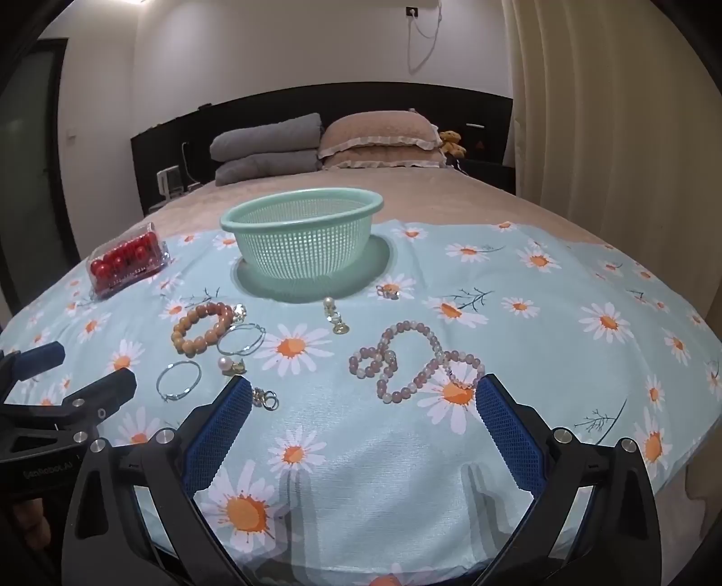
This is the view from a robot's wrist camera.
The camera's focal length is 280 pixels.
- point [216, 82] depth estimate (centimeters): 136.0
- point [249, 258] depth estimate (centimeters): 30.3
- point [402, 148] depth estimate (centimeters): 134.7
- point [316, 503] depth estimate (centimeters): 12.3
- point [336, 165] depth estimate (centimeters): 140.3
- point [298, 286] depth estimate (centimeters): 31.4
